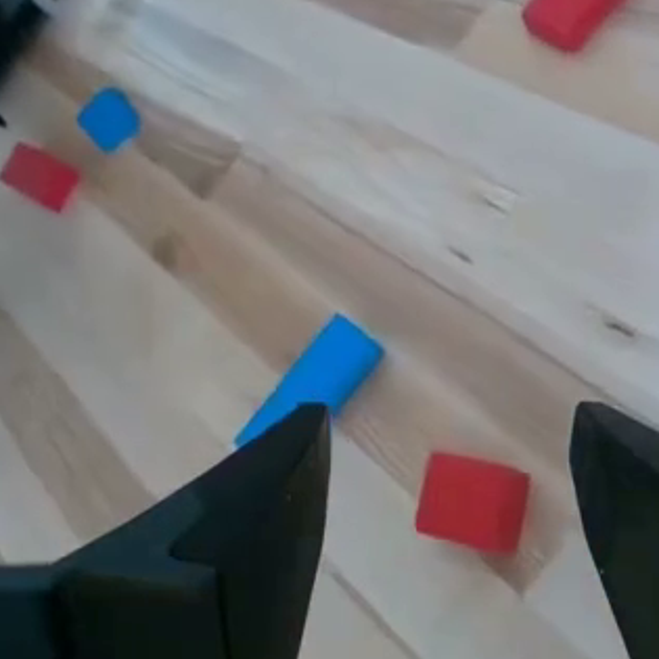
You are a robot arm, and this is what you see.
Prompt: In the frame, is the red block at (473, 494) to the right or to the left of the red cube at (40, 176)? Format: JSON
Response: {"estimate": "right"}

Prompt: Is the red block at (473, 494) wider than what fits between fingers that open to 2 inches? Format: JSON
Response: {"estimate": false}

Prompt: In image coordinates, must the red block at (473, 494) move up or down to reach the red cube at (40, 176)? Format: JSON
Response: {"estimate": "up"}

Prompt: Is the red block at (473, 494) closer to the camera or farther from it than the red cube at (40, 176)? Format: JSON
Response: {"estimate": "closer"}

